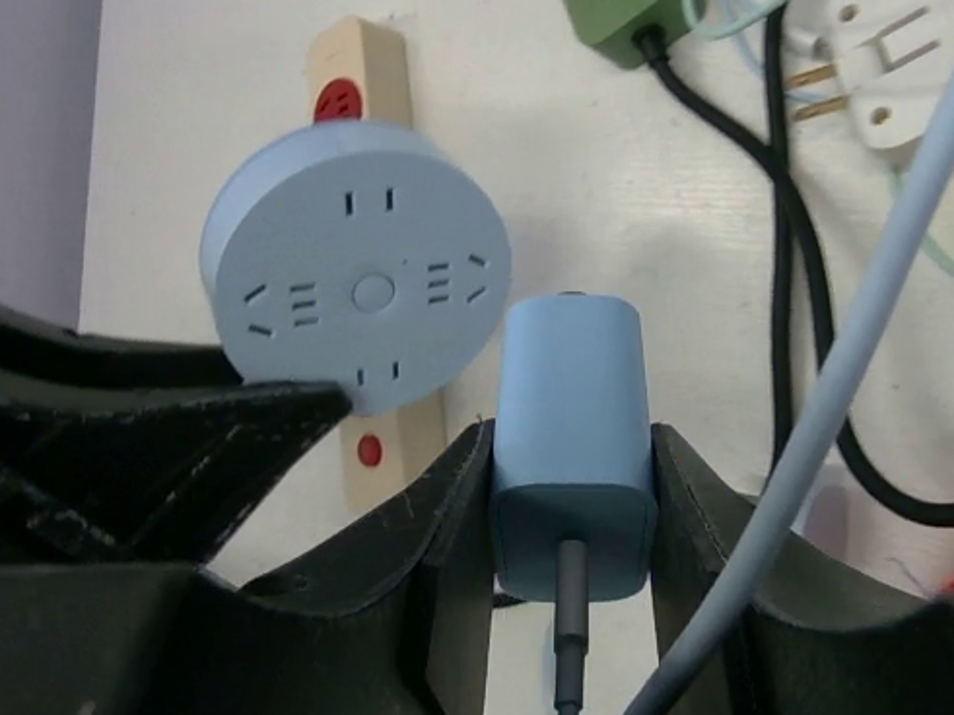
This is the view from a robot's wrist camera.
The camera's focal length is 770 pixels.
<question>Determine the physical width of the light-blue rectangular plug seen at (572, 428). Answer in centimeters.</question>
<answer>2.5</answer>
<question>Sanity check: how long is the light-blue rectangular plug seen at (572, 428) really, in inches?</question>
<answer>1.7</answer>
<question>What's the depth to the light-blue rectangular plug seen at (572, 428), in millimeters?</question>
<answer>125</answer>
